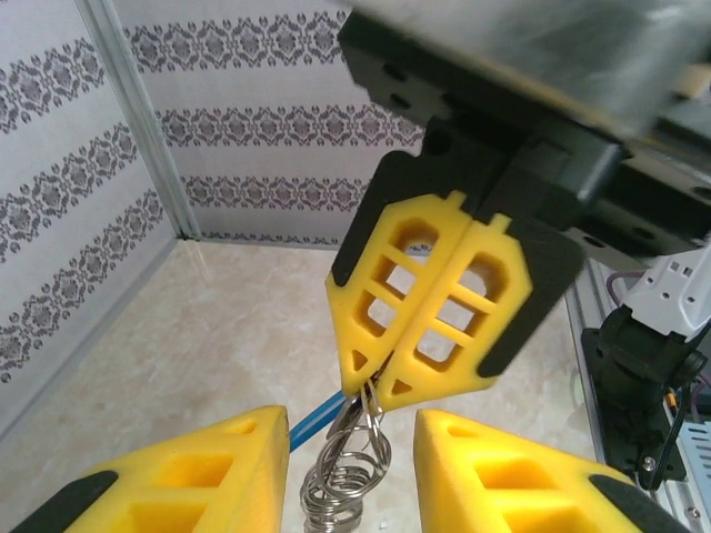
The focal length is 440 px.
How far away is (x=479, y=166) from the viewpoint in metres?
0.101

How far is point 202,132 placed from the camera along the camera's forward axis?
0.790 m

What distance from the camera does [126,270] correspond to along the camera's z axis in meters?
0.802

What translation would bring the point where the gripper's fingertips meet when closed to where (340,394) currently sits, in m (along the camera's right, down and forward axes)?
(-0.003, 0.003, 0.037)

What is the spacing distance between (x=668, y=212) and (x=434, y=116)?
0.064 metres

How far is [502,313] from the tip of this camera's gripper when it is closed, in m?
0.044

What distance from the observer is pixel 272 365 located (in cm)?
61.4

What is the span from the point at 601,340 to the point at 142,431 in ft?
1.825

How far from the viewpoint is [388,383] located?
0.392 feet

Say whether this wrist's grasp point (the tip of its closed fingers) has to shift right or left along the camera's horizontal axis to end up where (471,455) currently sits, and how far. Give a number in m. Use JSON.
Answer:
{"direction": "right", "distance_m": 0.019}

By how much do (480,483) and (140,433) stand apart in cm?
59.3

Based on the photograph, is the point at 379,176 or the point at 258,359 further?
the point at 258,359

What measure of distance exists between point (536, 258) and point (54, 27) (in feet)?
2.582

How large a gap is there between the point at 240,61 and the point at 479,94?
686mm

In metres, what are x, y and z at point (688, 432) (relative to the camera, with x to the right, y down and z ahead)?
(0.378, 0.181, 0.480)

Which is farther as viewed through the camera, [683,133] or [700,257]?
[700,257]

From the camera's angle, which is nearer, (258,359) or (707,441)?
(707,441)

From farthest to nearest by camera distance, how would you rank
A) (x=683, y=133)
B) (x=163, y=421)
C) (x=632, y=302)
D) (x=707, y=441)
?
(x=163, y=421) → (x=707, y=441) → (x=632, y=302) → (x=683, y=133)

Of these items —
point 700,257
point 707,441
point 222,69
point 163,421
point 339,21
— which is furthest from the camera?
point 222,69

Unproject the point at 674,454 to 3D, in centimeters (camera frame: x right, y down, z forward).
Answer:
(34.7, 19.6, 45.9)

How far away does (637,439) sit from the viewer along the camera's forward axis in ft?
1.528

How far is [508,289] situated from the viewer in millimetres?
102

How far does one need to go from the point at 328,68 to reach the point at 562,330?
51.6 cm

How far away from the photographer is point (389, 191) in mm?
107

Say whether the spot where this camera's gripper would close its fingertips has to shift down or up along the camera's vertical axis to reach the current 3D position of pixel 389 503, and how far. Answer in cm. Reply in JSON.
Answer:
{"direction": "down", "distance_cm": 21.2}

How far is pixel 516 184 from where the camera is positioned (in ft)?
0.315

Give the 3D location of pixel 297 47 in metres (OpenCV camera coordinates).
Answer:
(-0.077, -0.335, 0.654)
